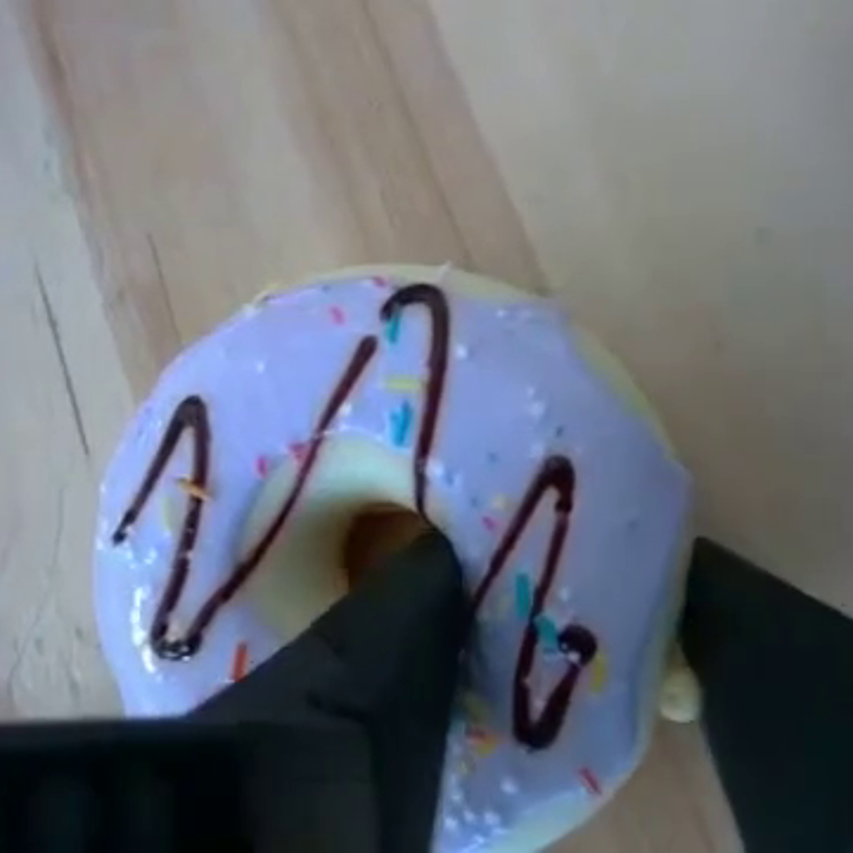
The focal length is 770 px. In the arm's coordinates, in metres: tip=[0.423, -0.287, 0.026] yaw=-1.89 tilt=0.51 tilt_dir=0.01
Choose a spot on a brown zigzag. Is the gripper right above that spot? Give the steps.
Brown zigzag: at (432, 380)
Spot straight below the gripper: (577, 567)
Offset right in the image ≈ -0.016 m
Offset up in the image ≈ 0.024 m
Image right, in the arm's axes = (cos(yaw), sin(yaw)) = (cos(-1.89), sin(-1.89)) = (-0.314, -0.949)
Image up, in the arm's axes = (-sin(yaw), cos(yaw)) = (0.949, -0.314)
Move = offset right · image right + offset up · image up = -0.016 · (-0.314, -0.949) + 0.024 · (0.949, -0.314) = (0.028, 0.008) m
Target = tip + move = (0.423, -0.287) + (0.028, 0.008) = (0.451, -0.279) m
Distance to move = √(0.028² + 0.008²) = 0.029 m
Lined up (within 0.02 m)? 0.029 ≥ 0.02, so no
